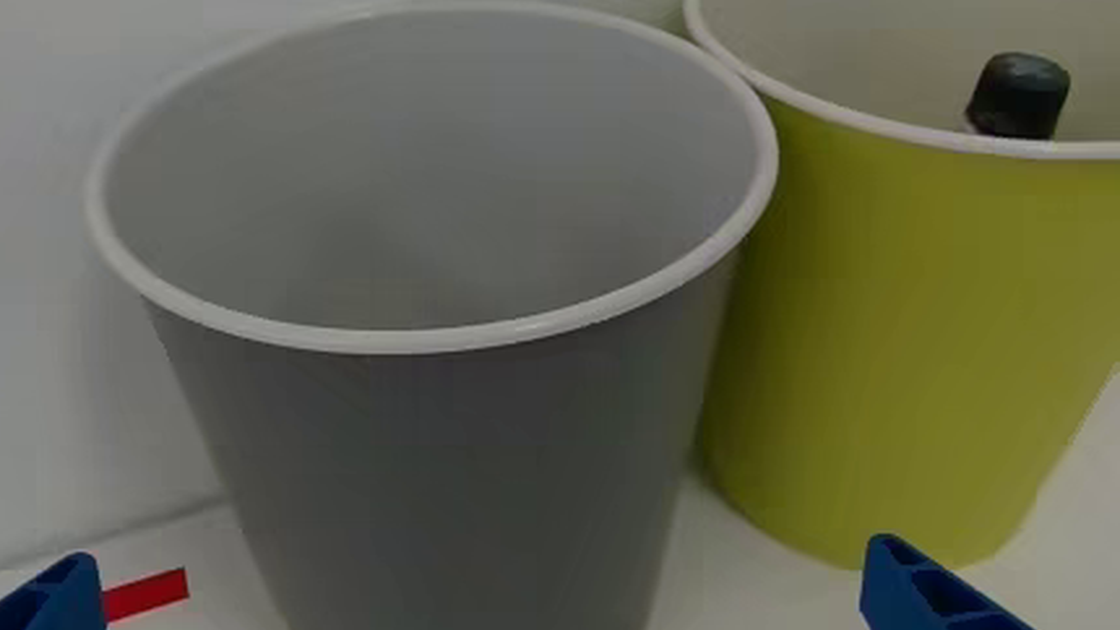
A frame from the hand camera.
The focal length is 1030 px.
Quick check: width of the gray bin? (Unit: m) 0.180 m
How long does the gray bin measure from end to end? (Unit: m) 0.256 m
